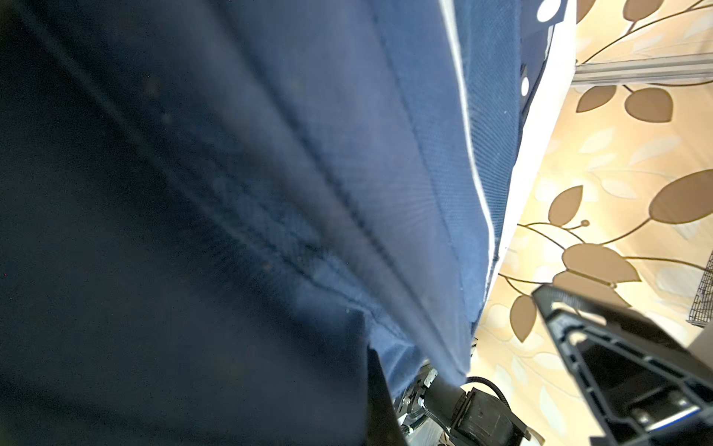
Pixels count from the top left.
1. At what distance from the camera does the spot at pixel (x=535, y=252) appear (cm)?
That's 65.9 centimetres.
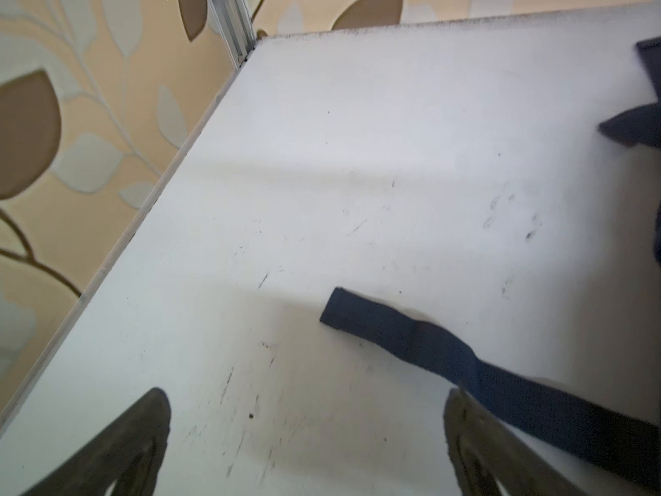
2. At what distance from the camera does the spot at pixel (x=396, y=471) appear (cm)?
That's 14.2 centimetres.
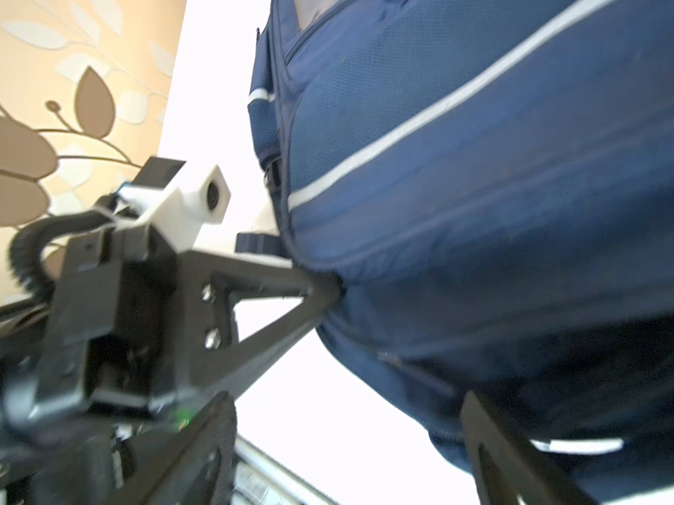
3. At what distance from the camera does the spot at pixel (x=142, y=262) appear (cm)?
That's 11.9 centimetres.
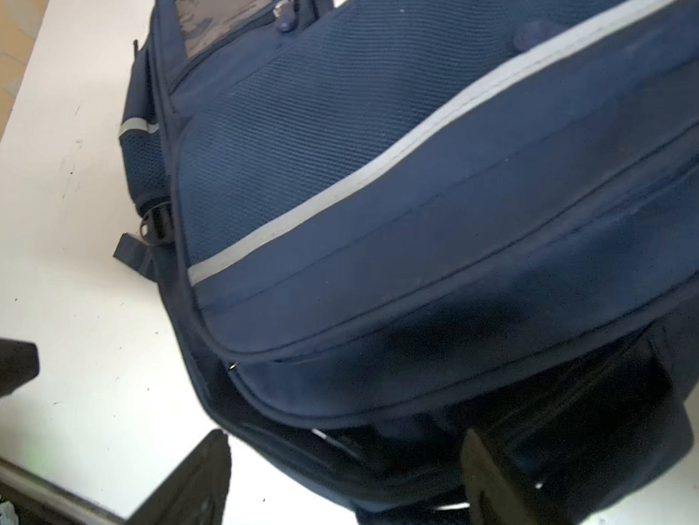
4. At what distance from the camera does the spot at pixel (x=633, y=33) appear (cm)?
That's 10.6 centimetres.
